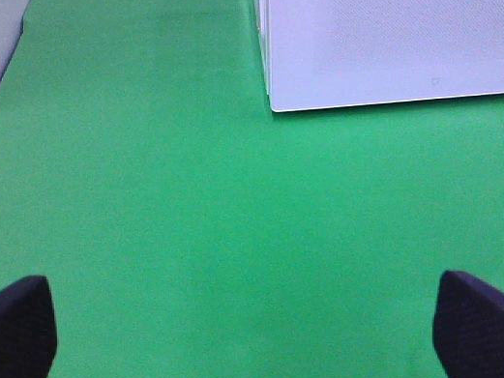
1. How far are the gripper fingertips from the microwave at [402, 42] in inches?
17.4 inches.
